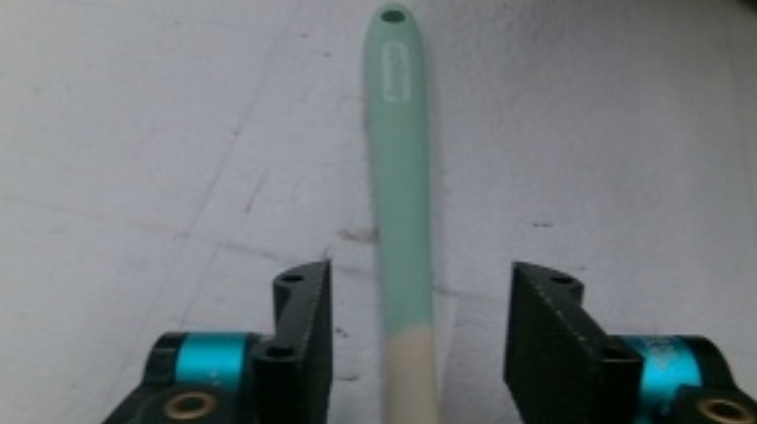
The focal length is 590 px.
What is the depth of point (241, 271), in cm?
12.9
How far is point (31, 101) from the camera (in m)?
0.156
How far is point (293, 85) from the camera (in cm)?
16.1
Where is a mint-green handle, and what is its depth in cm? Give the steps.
Position in the image: (396, 58)
Opposite edges: (373, 171), (427, 168)
Apparent size = sqrt((427 - 373)^2 + (171 - 168)^2) = 54 px
Physical size ≈ 1.3 cm
Distance = focal length * physical size / apparent size = 590 * 1.3 / 54 = 14.2 cm
